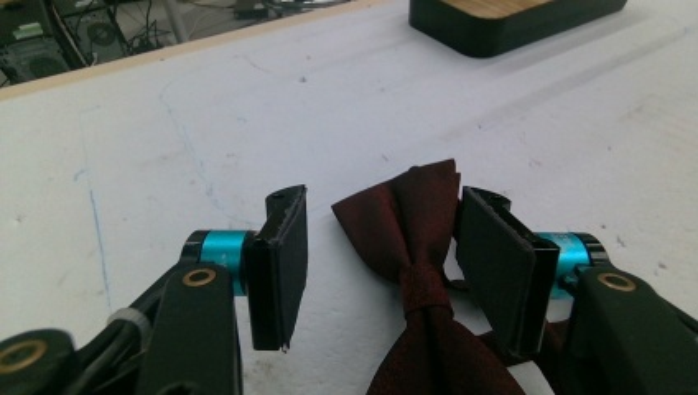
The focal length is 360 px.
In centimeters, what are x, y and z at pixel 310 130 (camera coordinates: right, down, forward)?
(-2.4, -4.1, 21.8)

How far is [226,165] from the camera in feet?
0.65

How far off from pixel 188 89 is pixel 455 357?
0.25 meters

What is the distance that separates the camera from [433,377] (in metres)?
0.09

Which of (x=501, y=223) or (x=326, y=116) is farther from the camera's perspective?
(x=326, y=116)

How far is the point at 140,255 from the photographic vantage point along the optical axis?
15.9cm

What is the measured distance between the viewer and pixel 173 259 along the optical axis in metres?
0.16

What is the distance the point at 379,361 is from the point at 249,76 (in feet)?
0.72

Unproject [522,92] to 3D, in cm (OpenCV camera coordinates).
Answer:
(11.7, -7.1, 24.1)

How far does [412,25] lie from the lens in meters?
0.31

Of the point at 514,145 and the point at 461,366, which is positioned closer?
the point at 461,366

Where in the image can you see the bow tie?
(412, 239)

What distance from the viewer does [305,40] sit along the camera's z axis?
0.30 meters

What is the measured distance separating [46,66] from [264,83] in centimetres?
124.5

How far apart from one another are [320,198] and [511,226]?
11.2 centimetres

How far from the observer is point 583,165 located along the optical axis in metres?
0.19

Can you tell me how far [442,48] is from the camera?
288mm

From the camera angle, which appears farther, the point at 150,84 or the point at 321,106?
the point at 150,84
